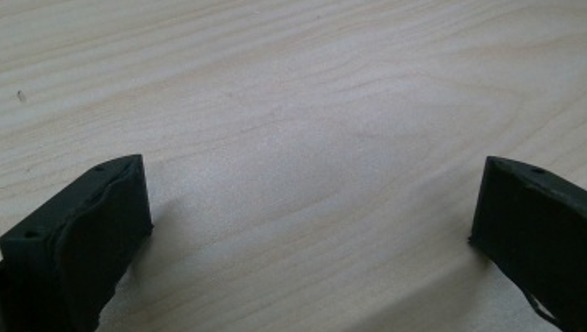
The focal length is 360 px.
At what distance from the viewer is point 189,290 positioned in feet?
0.300

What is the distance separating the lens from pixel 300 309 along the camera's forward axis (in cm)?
9.0

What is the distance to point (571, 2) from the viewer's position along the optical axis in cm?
14.0

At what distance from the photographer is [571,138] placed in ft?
0.373

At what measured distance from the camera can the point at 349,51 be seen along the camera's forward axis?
12.7 cm

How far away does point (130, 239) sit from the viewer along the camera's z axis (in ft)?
0.253

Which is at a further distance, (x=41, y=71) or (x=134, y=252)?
(x=41, y=71)

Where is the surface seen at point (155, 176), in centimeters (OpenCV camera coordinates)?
(-4.1, 0.3, 10.4)

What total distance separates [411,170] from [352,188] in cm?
1.9

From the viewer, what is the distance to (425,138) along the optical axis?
112mm

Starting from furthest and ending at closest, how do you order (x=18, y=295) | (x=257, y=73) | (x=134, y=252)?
(x=257, y=73) > (x=134, y=252) > (x=18, y=295)

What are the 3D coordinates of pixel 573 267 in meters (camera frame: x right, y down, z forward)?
(0.051, 0.019, 0.068)

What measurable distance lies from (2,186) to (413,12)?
151 millimetres

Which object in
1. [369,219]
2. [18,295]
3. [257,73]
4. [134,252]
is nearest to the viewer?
[18,295]

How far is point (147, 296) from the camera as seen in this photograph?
0.296 feet

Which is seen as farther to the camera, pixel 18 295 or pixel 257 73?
pixel 257 73

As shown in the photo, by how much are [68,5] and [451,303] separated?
0.545ft

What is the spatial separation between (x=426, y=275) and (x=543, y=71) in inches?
3.37

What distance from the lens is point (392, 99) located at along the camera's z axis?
11.8 cm

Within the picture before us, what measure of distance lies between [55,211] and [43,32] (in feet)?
0.339

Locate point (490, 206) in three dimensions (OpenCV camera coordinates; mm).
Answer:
(46, 9, 85)

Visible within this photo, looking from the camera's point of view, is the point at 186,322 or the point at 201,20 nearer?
the point at 186,322

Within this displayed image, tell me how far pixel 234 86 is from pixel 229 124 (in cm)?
1.5
